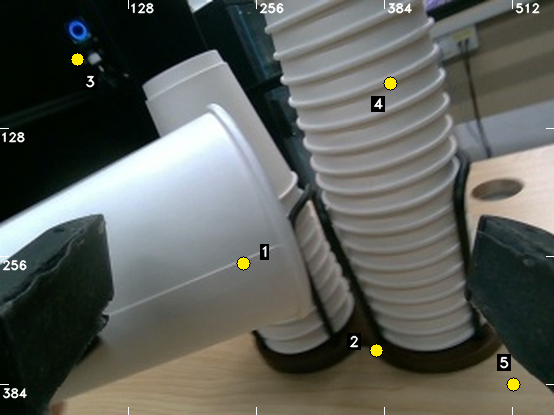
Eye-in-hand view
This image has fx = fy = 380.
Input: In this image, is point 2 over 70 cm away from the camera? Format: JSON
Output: {"answer": false}
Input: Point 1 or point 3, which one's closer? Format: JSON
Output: {"answer": "point 1"}
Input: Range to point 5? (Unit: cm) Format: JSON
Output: {"answer_cm": 23.3}
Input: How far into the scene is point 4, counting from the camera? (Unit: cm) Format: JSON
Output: {"answer_cm": 18.9}
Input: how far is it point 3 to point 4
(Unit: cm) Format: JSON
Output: {"answer_cm": 145.8}
